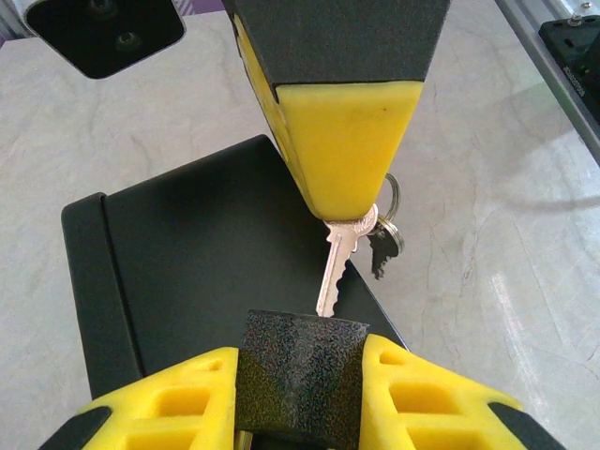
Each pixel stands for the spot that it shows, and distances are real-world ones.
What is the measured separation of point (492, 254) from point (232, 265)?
25.3cm

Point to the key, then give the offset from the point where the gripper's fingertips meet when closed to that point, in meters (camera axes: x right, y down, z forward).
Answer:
[335,267], offset (0.011, -0.024, 0.011)

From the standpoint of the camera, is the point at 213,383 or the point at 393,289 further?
the point at 393,289

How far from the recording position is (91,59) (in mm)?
131

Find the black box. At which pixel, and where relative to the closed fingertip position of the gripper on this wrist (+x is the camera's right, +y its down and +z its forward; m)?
(187, 262), offset (-0.036, -0.023, 0.029)

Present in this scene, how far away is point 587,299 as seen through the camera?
271 mm

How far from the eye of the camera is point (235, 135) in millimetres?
400

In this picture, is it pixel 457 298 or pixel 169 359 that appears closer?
pixel 169 359

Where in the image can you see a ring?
[397,197]

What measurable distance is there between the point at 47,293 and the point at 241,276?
292 millimetres

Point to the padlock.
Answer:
(300,375)

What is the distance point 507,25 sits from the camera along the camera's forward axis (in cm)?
44.6

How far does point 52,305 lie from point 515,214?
16.06 inches

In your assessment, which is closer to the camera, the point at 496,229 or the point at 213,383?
the point at 213,383

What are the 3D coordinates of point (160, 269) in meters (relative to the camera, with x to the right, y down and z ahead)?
(-0.044, 0.014, 0.121)

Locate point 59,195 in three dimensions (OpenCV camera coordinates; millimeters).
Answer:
(-248, -32, 384)

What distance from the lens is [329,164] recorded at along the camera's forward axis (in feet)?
0.303

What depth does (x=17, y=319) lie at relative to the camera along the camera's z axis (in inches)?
12.39

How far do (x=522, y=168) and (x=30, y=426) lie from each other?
0.457 meters

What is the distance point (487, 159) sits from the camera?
1.134 feet

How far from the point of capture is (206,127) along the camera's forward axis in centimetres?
41.3
